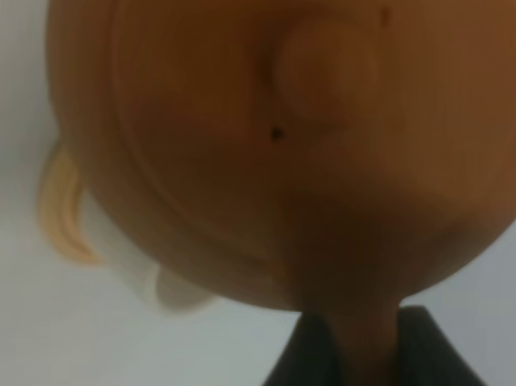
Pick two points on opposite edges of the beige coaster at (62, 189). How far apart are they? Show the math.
Physical span ≈ 1.2 cm
Edge pixels: (38, 213), (78, 204)
Span in the image = √((78 − 38)² + (213 − 204)²) = 41 px
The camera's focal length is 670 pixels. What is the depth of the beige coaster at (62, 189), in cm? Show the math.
Distance from the camera = focal length × physical span / span in the image = 670 × 1.2 / 41 = 19.6 cm
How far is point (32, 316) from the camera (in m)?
0.219
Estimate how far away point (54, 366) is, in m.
0.243
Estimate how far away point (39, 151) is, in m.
0.186
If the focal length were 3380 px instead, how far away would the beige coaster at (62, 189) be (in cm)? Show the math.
Distance from the camera = focal length × physical span / span in the image = 3380 × 1.2 / 41 = 98.9 cm
